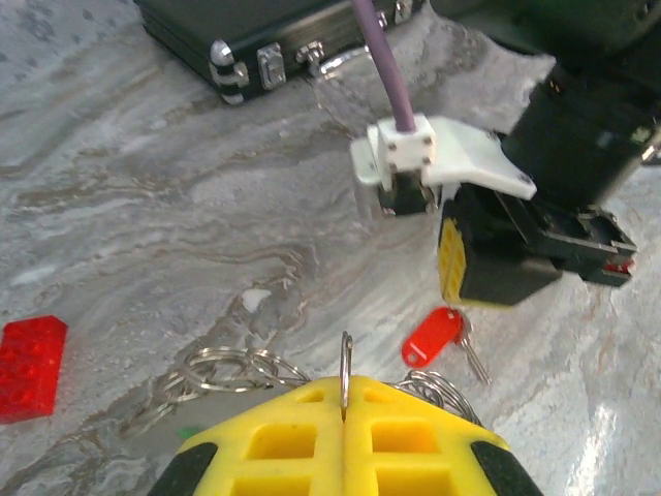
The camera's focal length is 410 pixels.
If the image were flipped only top to bottom, which side of the red block seen at (33, 341) would the red key seen at (441, 326) be on, right or left? Answer: Right
If something is placed just left of the red block seen at (33, 341) in the picture, is it on the side of the red block seen at (33, 341) that faces the red key seen at (441, 326)? Answer: No
